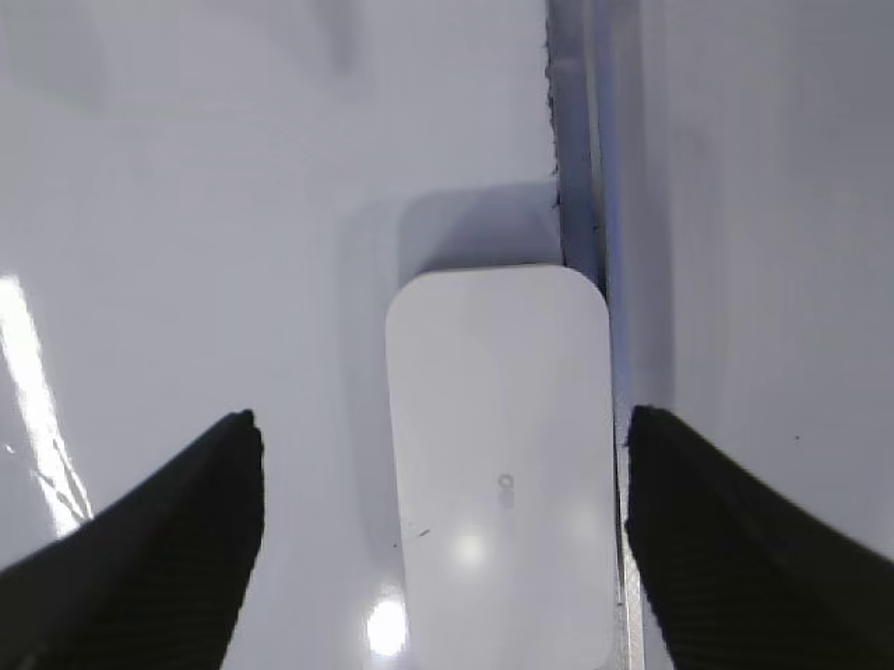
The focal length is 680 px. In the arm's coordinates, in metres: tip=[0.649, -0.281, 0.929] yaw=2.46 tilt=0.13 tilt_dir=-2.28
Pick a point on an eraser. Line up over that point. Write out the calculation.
Eraser: at (500, 461)
Where the gripper would land: (437, 327)
Error right in the image: about 0.018 m
Error up in the image: about -0.041 m
Image right, in the arm's axes = (cos(yaw), sin(yaw)) = (cos(2.46), sin(2.46)) = (-0.777, 0.630)
Image up, in the arm's axes = (-sin(yaw), cos(yaw)) = (-0.630, -0.777)
Move = error right * image right + error up * image up = 0.018 * (-0.777, 0.630) + (-0.041) * (-0.630, -0.777) = (0.012, 0.043) m
New position = tip + move = (0.649, -0.281) + (0.012, 0.043) = (0.661, -0.238) m
Distance to move = sqrt(0.012^2 + 0.043^2) = 0.045 m
Lined up before moving (within 0.02 m)? 0.045 >= 0.02, so no
